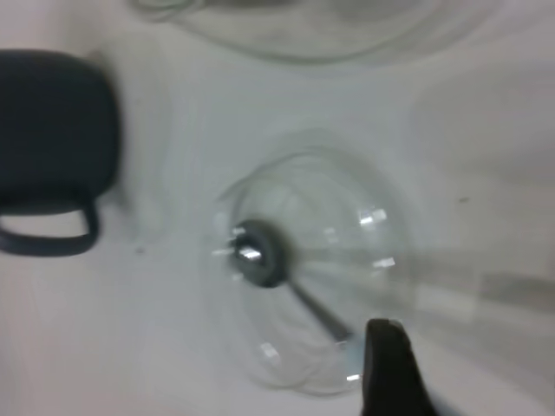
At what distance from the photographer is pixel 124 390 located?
323mm

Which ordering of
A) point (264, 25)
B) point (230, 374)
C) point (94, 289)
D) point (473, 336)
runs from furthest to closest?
point (94, 289)
point (230, 374)
point (264, 25)
point (473, 336)

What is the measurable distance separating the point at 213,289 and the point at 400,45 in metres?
0.137

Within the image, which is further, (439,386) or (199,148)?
(199,148)

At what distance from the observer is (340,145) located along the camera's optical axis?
0.181 meters

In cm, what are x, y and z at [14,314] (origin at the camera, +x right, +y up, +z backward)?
(-23.0, -9.0, -47.3)

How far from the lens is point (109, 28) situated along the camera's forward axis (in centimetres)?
29.6

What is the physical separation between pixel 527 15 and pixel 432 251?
0.225 feet

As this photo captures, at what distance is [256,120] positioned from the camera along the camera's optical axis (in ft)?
0.697

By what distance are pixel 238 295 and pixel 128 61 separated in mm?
143

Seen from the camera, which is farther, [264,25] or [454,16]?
[264,25]

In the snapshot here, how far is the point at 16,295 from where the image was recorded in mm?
462

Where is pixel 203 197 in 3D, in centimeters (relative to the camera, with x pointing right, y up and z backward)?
(-3.2, 0.7, -24.4)

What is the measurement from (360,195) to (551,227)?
0.197ft

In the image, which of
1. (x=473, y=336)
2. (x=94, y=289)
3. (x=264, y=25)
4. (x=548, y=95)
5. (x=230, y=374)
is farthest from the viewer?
(x=94, y=289)

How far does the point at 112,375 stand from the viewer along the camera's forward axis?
33.4cm

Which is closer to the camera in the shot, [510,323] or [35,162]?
[510,323]

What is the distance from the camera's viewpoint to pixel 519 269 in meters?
0.140

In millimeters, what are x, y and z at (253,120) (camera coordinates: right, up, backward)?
(-8, 37, -213)

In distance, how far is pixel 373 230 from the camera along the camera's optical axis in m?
0.174

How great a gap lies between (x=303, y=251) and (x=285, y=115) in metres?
0.052

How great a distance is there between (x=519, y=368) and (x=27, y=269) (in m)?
0.398

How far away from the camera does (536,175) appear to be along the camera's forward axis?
0.442ft
